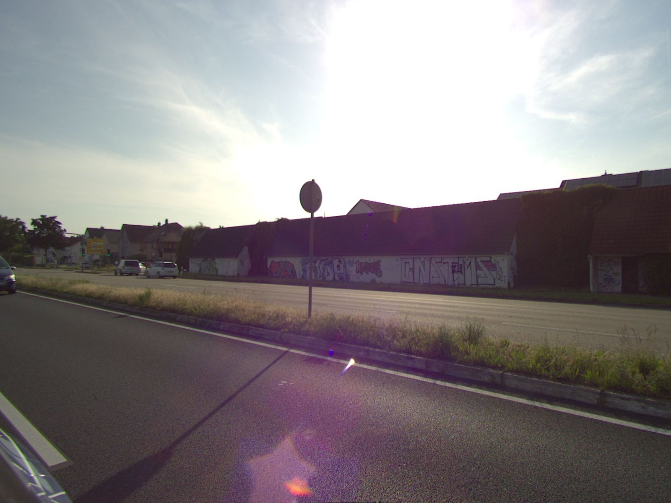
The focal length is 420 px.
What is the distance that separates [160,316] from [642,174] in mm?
46823

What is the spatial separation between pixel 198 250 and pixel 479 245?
4126 centimetres

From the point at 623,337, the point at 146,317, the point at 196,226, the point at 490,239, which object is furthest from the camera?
the point at 196,226

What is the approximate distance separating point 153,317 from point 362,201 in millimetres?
48217

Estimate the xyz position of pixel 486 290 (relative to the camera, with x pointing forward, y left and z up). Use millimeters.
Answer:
(24620, -9060, -2256)

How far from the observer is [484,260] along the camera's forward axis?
29.3 meters

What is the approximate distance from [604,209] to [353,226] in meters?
21.3

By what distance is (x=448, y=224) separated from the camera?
32.9 meters

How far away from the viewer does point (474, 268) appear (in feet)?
97.8

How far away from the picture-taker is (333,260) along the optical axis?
39.6 metres

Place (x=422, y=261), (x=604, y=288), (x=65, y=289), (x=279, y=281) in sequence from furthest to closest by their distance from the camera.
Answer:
(x=279, y=281) > (x=422, y=261) > (x=604, y=288) > (x=65, y=289)

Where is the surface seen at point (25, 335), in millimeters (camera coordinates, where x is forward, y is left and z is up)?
(8624, 6141, -1628)

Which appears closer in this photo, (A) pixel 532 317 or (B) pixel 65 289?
(A) pixel 532 317

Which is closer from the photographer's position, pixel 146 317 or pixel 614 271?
pixel 146 317

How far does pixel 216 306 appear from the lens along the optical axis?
31.9 feet

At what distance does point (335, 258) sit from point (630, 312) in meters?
27.6

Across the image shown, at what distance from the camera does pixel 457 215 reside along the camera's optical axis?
109 feet

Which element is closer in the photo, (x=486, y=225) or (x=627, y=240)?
(x=627, y=240)

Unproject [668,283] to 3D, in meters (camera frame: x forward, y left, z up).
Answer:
(21.47, -17.75, -1.63)

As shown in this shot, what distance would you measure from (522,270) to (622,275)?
20.2 ft

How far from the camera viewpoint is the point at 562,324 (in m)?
9.85

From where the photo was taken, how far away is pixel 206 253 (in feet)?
186

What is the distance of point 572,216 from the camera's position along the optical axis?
27444mm
